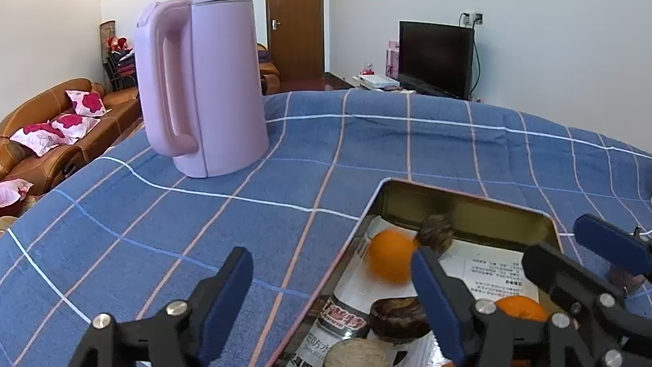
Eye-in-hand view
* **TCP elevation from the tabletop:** 63 mm
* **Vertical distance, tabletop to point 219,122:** 59 mm
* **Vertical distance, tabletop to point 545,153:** 26 mm
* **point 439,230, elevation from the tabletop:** 26 mm
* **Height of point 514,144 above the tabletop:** 29 mm
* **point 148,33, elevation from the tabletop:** 173 mm
